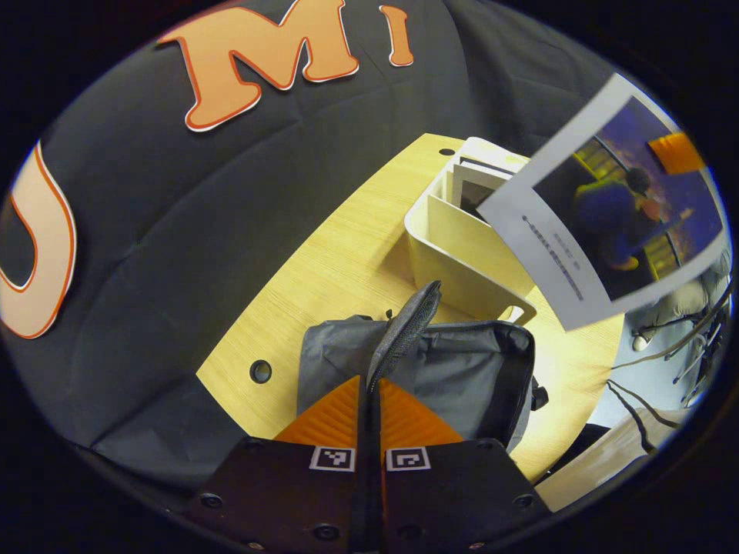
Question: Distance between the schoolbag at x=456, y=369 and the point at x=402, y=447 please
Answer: About 33.7 centimeters apart.

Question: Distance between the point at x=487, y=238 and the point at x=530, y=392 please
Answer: About 29.8 centimeters apart.

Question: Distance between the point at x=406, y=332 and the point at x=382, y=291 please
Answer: About 34.9 centimeters apart.

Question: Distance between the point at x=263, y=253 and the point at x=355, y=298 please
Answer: About 22.2 centimeters apart.

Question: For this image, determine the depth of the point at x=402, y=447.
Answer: 7.1 centimeters from the camera.

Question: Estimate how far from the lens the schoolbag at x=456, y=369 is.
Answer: 36.3 centimeters.

